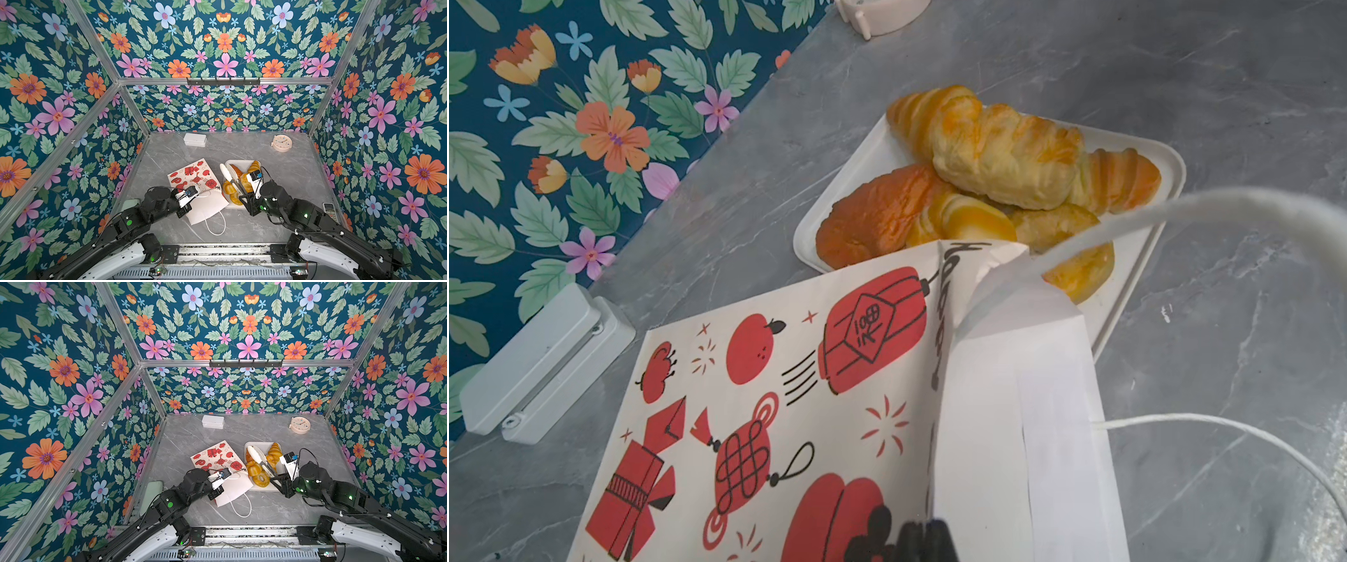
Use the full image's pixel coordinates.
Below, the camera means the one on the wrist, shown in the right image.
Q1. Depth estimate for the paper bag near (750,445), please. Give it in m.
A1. ~0.199 meters

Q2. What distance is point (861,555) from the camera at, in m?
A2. ~0.140 meters

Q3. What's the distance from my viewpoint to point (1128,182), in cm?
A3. ~32.0 centimeters

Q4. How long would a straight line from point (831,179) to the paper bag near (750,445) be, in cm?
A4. ~33.9 centimeters

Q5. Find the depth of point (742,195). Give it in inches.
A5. ~20.9 inches

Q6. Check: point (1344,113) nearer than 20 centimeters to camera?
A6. no

